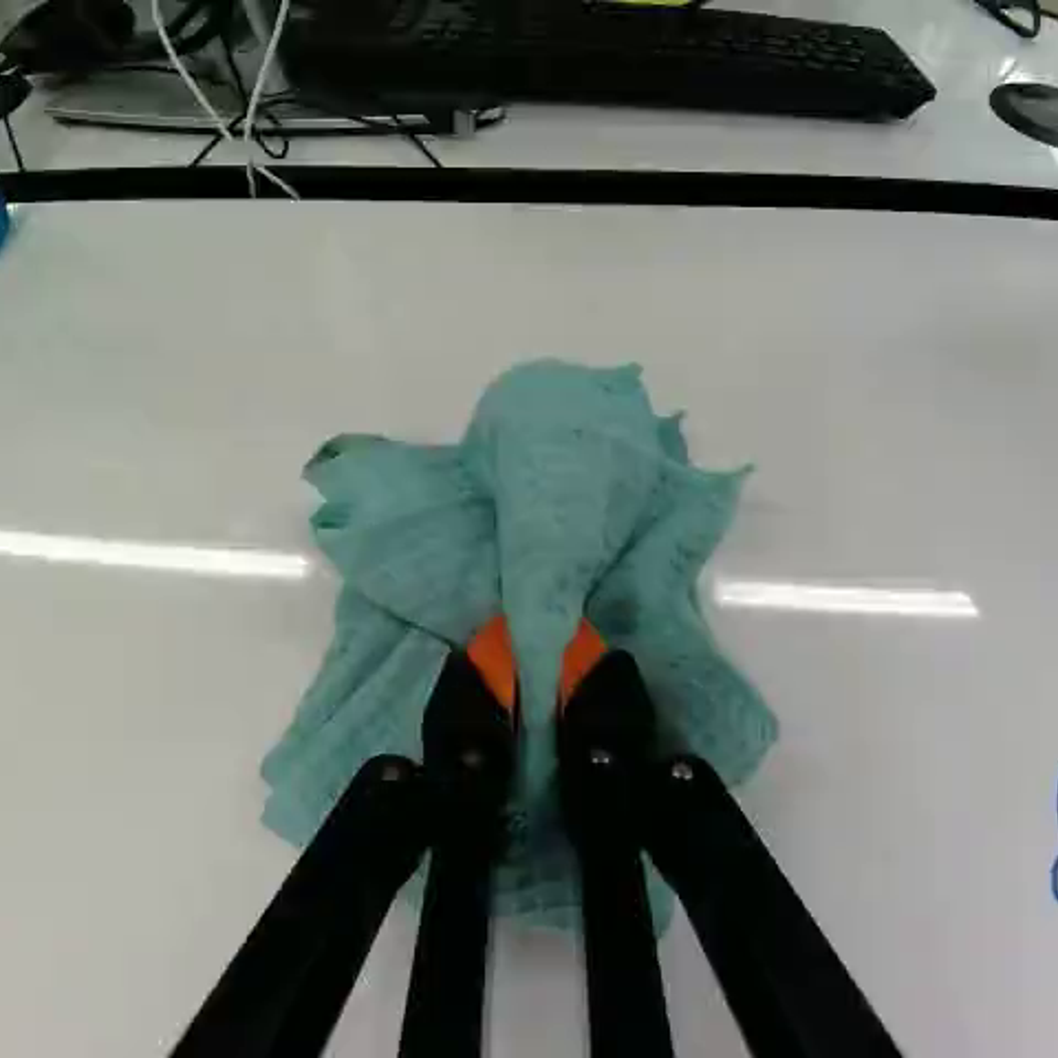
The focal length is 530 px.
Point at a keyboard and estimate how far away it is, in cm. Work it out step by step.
Location: (474, 54)
Opposite edges: (282, 46), (913, 65)
Span in pixels = √((913 - 282)² + (65 - 46)²) = 631 px
True span ≈ 43.7 cm
Depth = focal length × true span / span in pixels = 530 × 43.7 / 631 = 36.7 cm
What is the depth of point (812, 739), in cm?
19.7
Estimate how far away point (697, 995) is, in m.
0.164
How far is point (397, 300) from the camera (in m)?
0.297
